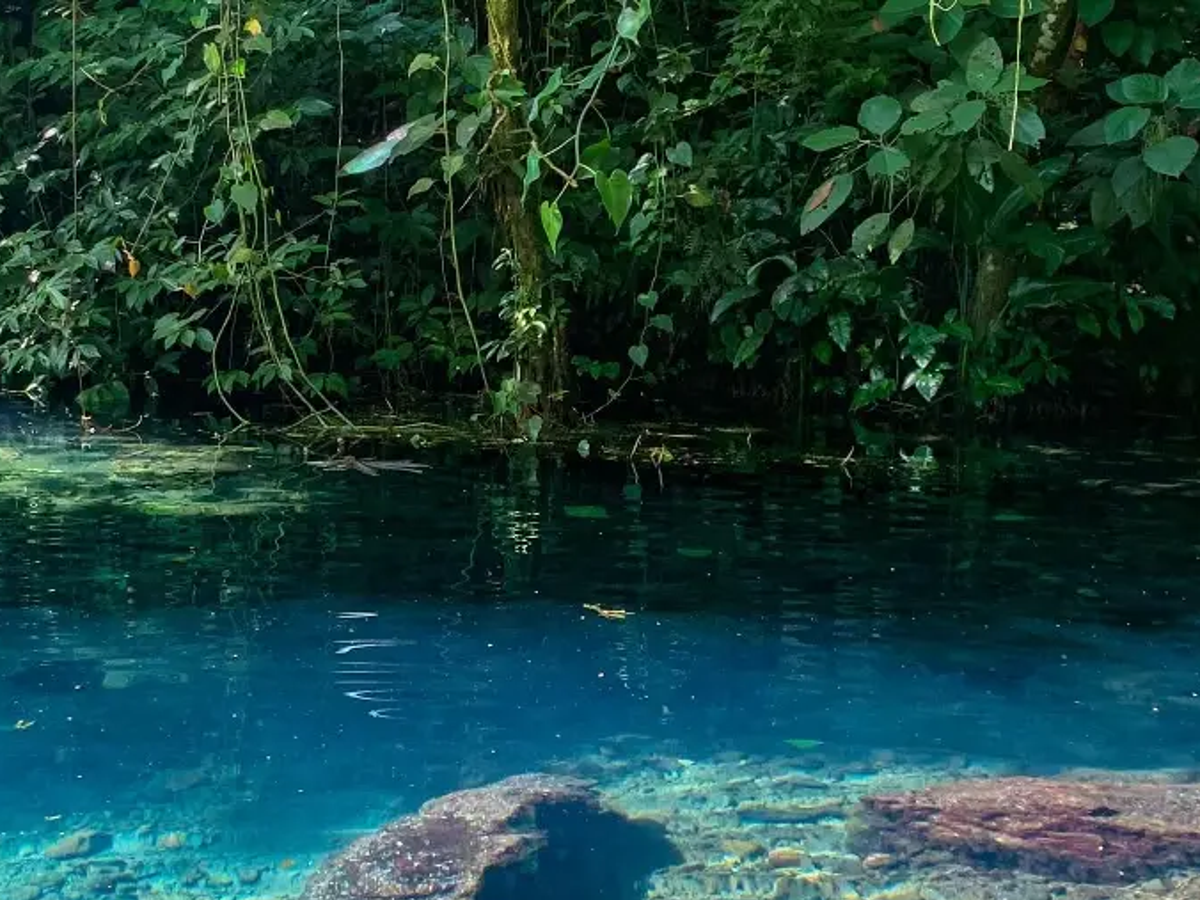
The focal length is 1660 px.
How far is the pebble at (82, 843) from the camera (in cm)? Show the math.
Edges: (45, 849), (111, 839)
Physical size ≈ 11.2 cm
Apparent size = √((111 - 45)² + (849 - 839)²) = 67 px
Depth = focal length · physical size / apparent size = 1660 · 11.2 / 67 = 277.5 cm
